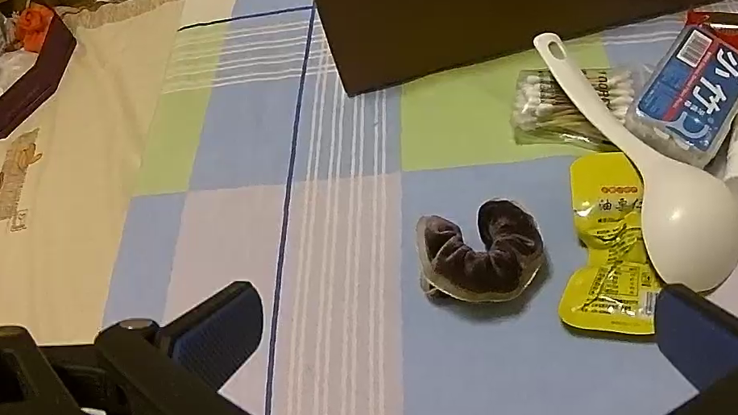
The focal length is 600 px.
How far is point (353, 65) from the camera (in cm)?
38.8
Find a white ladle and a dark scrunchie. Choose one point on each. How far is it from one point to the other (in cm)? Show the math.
White ladle: pixel (672, 195), depth ≈ 29.7 cm
Dark scrunchie: pixel (478, 255), depth ≈ 28.6 cm
Difference across the image ≈ 10.4 cm
Depth difference = 29.7 − 28.6 = 1.1 cm
Straight-line distance = √(difference across the image² + depth difference²) = √(10.4² + 1.1²) = 10.5 cm
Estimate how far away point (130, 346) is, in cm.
8.3
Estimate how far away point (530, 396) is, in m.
0.276
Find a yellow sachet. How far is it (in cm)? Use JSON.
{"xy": [603, 275], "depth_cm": 29.9}
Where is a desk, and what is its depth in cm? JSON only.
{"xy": [350, 130], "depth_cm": 39.1}
